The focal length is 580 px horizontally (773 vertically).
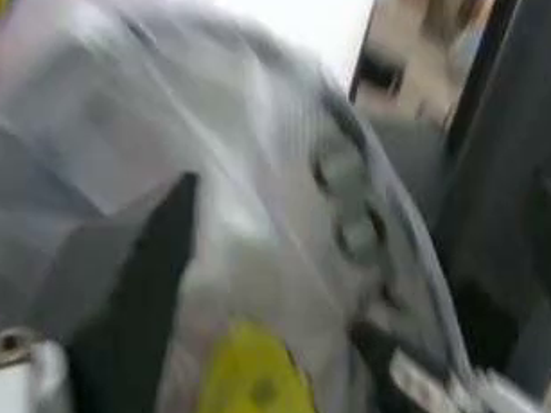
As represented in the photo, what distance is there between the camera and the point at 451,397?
10.18 inches

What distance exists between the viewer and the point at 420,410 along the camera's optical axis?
27.4 cm

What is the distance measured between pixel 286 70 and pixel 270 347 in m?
0.102

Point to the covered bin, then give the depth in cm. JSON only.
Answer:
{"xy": [261, 225], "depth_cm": 28.3}

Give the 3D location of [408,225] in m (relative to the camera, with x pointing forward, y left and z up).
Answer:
(0.289, -0.067, -0.007)

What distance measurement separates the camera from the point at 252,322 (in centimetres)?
28.8

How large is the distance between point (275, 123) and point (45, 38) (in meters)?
0.193

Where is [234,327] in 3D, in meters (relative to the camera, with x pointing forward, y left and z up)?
(0.285, 0.019, -0.044)

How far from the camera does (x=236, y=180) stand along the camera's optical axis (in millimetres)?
273

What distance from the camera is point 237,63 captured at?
0.261 meters

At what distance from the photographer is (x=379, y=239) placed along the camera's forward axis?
29.5cm

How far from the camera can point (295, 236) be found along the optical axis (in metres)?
0.290

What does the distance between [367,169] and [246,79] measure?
0.225 feet

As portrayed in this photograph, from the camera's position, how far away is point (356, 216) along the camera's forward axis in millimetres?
294
